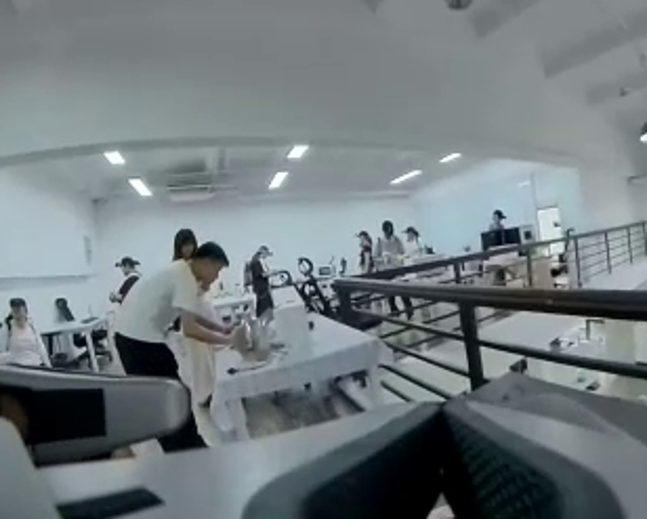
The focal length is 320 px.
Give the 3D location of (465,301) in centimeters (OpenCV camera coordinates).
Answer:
(55.7, 17.8, 118.1)

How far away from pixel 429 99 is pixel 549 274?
9.605 ft

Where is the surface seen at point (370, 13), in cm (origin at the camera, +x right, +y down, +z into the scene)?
(27.9, -232.4, 256.4)

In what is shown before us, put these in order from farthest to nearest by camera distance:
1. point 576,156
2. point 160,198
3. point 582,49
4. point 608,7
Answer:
point 160,198 > point 576,156 > point 582,49 > point 608,7

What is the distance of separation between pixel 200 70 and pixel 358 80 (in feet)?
4.253

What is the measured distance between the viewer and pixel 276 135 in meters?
2.453

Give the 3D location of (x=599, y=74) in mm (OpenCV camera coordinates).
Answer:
(3830, -2836, 3007)

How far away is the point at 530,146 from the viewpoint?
3.276 m

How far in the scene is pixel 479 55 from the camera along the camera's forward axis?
3.013 meters

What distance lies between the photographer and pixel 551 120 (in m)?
3.386

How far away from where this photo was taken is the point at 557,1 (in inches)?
82.36

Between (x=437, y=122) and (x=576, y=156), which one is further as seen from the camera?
(x=576, y=156)

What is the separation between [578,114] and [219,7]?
5.053 m

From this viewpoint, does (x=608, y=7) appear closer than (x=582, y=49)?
Yes

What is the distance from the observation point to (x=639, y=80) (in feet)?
8.829

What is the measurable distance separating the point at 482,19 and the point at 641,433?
13.140 ft

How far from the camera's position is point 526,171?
432.9 centimetres

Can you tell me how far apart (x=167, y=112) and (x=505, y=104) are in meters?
3.502

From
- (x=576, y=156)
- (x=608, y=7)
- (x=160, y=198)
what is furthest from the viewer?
(x=160, y=198)

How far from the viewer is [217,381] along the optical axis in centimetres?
140.6

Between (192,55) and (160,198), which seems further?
(160,198)

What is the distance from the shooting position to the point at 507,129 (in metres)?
3.149

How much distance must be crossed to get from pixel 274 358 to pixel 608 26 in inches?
190.61
